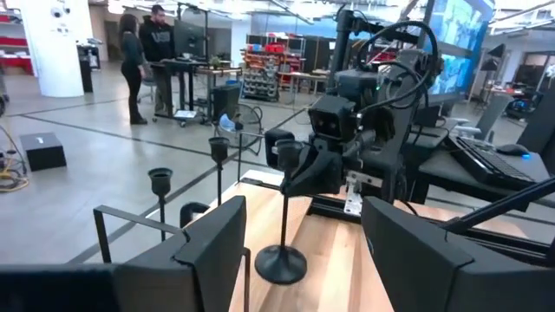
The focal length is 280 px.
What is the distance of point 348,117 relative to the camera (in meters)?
0.355

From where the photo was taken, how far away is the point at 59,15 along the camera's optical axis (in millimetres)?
3992

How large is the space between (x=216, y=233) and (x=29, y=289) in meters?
0.040

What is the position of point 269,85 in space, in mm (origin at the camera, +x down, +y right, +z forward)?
(-1312, -189, 5003)

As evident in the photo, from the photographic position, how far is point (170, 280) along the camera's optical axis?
1.87 inches

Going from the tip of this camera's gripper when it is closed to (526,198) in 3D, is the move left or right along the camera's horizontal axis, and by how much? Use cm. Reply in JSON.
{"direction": "right", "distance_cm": 65.0}

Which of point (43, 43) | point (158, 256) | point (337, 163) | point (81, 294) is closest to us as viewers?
point (81, 294)

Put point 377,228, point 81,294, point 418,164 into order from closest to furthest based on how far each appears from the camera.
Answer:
point 81,294, point 377,228, point 418,164

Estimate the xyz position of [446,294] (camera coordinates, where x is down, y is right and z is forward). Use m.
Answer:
(0.030, 0.037, 0.061)

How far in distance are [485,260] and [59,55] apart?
5.472 metres

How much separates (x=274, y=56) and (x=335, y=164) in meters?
4.879

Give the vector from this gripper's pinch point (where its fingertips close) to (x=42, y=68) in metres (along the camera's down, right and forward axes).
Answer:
(-1.354, -3.481, 3.959)

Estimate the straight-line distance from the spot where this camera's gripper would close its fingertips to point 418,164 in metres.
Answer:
1.101

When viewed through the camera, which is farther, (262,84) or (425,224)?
(262,84)

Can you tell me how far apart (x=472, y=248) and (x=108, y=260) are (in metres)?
0.480

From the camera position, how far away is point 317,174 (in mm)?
351

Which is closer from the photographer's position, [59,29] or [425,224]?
[425,224]

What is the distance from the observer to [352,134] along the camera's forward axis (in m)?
0.367

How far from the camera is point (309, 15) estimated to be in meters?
4.783

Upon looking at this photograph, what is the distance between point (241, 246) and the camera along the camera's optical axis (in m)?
0.095

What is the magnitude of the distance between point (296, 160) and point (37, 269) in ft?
1.073

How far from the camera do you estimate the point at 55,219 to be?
6.424 feet

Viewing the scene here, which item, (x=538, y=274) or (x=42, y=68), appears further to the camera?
(x=42, y=68)

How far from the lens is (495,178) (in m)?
0.931

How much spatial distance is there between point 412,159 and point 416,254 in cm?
110.8

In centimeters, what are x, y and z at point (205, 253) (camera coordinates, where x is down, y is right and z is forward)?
(2.1, -1.7, 6.4)

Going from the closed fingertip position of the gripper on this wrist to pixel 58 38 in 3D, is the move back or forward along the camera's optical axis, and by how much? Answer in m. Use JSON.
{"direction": "forward", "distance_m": 3.950}
